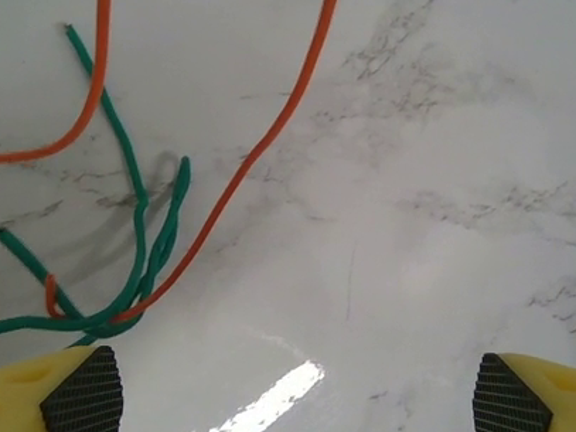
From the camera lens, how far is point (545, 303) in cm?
25.1

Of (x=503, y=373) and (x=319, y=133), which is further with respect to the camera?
(x=319, y=133)

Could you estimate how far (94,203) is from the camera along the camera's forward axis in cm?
16.1

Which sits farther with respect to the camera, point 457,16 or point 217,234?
point 457,16

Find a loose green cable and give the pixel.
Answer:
(140, 240)

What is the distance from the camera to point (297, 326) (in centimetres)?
18.8

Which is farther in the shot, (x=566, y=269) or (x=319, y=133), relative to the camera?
(x=566, y=269)

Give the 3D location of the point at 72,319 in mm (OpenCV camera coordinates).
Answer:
(-60, 29, 154)

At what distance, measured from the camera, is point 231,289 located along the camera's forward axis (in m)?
0.18

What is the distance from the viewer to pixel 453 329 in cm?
22.2

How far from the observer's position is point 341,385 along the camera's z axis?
19.4 cm

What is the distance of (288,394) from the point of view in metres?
0.18

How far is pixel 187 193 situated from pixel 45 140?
44 millimetres

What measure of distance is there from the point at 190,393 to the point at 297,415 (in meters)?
0.04

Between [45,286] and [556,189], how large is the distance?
0.23 meters

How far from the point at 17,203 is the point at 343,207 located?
0.353ft

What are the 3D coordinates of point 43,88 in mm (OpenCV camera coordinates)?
(-70, -36, 157)

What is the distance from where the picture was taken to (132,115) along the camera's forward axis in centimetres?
16.9
